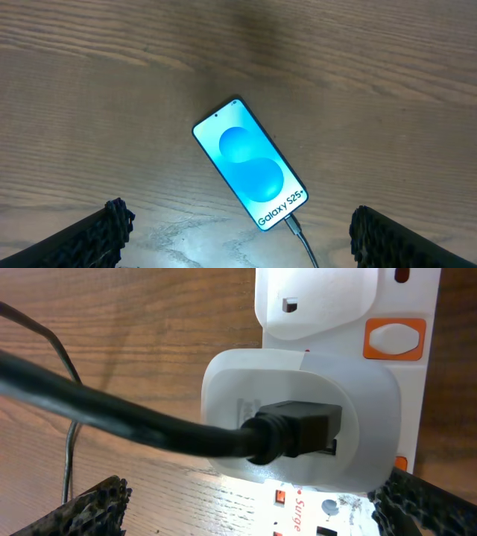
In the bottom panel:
claw alignment to the white adapter at column 298, row 379: right by 1.9 cm, up by 4.7 cm
the orange switch at column 395, row 339 lateral side relative to the gripper: right
the orange switch at column 395, row 339 depth (from camera): 9.0 cm
the orange switch at column 395, row 339 vertical offset from gripper line, tool frame: up by 5.5 cm
